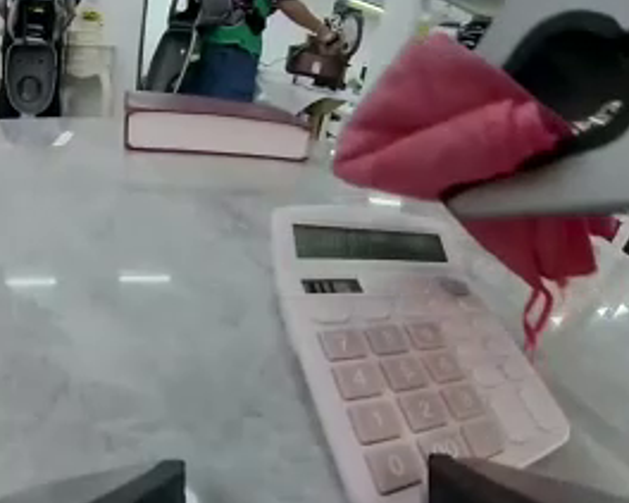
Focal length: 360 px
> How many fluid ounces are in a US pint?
16 US fluid ounces
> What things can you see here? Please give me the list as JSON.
["calculator", "pinkish-red cloth item", "book", "marbled tabletop", "person in a green top", "gripper"]
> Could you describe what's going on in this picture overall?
A pale pink calculator lies on a glossy, marbled light-grey surface, with a pinkish-red cloth item held in a gripper above it. A thick book with a dark reddish cover lies further back. Behind it, a person in a green top stands in a bright room with some equipment around.
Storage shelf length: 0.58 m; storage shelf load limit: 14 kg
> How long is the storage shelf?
The storage shelf is 0.58 m long.
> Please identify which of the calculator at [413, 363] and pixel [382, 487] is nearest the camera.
pixel [382, 487]
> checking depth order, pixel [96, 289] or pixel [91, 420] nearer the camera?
pixel [91, 420]
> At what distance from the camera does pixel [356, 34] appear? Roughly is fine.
77 in
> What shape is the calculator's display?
The display is a long, narrow rectangle.
